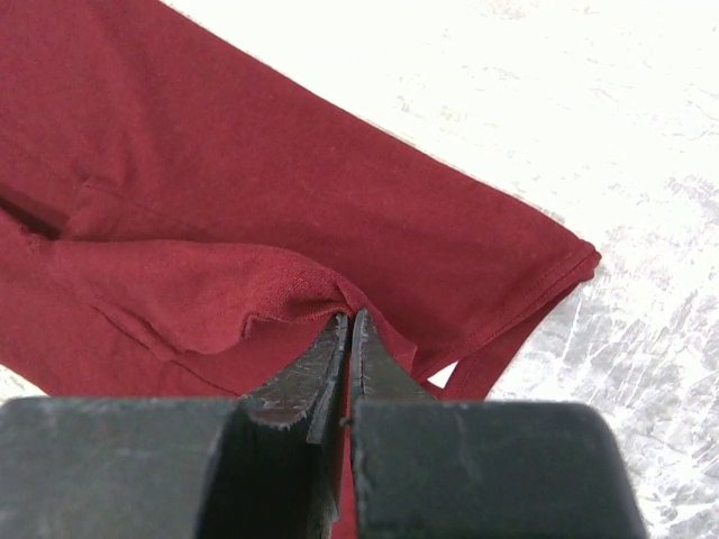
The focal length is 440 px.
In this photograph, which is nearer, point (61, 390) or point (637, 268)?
point (637, 268)

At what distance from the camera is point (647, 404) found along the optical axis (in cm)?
25.4

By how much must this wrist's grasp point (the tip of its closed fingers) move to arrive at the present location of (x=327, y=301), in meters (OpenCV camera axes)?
(-0.010, -0.006, 0.015)

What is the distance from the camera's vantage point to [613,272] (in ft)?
0.815

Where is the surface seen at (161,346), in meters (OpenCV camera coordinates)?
(-0.126, 0.048, 0.267)

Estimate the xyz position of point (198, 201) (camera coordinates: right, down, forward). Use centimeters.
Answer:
(-9.9, -3.8, 25.7)

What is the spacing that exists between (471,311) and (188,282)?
6.10 inches

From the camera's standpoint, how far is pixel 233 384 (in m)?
0.270

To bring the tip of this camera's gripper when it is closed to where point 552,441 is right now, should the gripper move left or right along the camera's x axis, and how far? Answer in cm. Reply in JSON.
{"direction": "right", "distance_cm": 1.9}

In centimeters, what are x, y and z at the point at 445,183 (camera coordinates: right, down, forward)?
(4.2, -4.6, 24.4)

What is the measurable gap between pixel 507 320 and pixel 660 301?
92 millimetres

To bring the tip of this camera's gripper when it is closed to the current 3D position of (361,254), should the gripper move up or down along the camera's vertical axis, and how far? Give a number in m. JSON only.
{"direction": "up", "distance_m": 0.026}

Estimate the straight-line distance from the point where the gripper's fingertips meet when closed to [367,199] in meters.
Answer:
0.115

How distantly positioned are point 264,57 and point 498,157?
145 millimetres

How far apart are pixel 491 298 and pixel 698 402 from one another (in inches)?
5.38

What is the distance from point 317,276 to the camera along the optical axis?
0.165 m

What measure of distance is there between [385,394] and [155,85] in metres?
0.249

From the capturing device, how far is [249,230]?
0.257 meters

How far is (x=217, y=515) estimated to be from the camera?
0.031 m

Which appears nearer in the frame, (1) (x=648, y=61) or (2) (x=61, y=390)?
(1) (x=648, y=61)

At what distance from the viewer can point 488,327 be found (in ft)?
0.791

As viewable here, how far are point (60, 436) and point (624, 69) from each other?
0.947ft

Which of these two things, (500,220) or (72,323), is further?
(72,323)

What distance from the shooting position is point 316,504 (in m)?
0.066

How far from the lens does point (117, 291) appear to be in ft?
0.837
